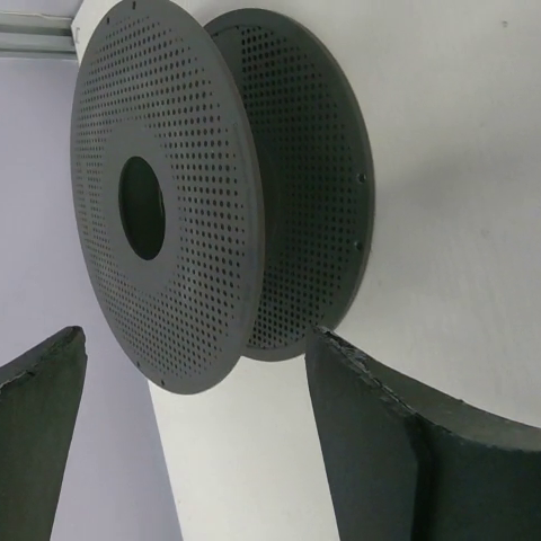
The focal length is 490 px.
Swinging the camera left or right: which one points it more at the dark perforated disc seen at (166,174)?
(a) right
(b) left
b
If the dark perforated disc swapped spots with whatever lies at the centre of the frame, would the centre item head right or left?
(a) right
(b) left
b
